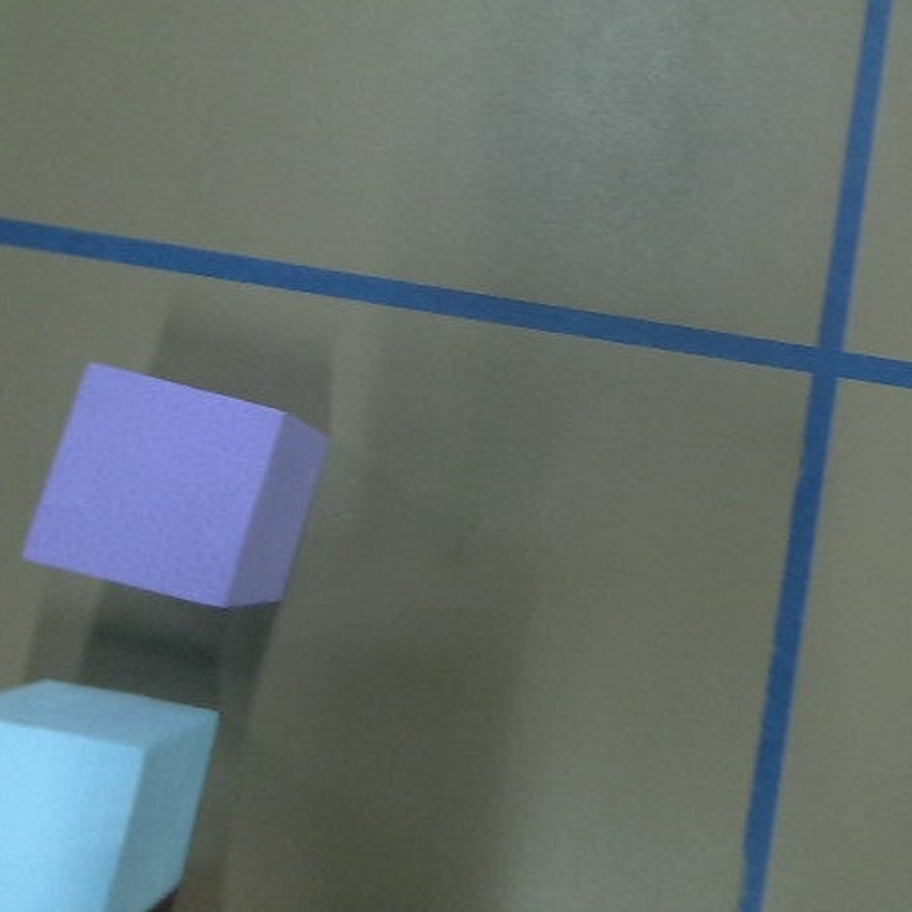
Can you estimate how wide the purple block at column 172, row 483 actually is (cm)?
8.0

Estimate depth: the purple block at column 172, row 483. Use cm.
26.0

So how far away from us is the blue block at column 74, row 803 in this picture (cm)?
23.5

